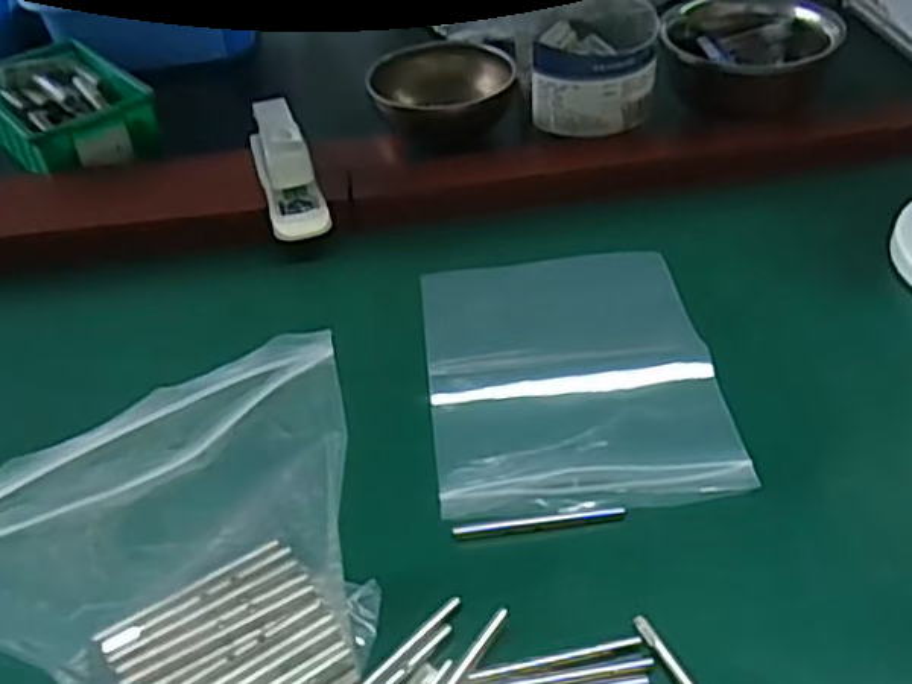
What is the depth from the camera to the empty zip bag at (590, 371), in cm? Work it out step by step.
Edge pixels: (439, 499), (756, 470)
Physical size across the line of sight ≈ 17.1 cm
Apparent size = √((756 - 439)² + (499 - 470)²) = 318 px
Focal length ≈ 950 px
Distance from the camera = focal length × physical size / apparent size = 950 × 17.1 / 318 = 51.1 cm
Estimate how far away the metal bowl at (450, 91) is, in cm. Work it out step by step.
Edge pixels: (365, 85), (517, 85)
Physical size across the line of sight ≈ 11.5 cm
Apparent size = 517 - 365 = 152 px
Distance from the camera = focal length × physical size / apparent size = 950 × 11.5 / 152 = 71.9 cm
